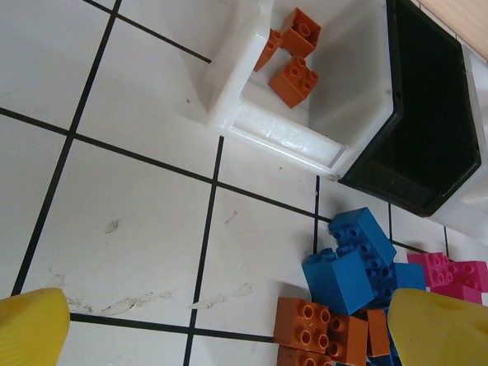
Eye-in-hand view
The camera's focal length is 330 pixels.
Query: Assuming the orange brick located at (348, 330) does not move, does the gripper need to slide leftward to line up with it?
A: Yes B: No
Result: B
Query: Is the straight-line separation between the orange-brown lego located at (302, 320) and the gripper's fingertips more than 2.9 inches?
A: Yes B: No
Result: A
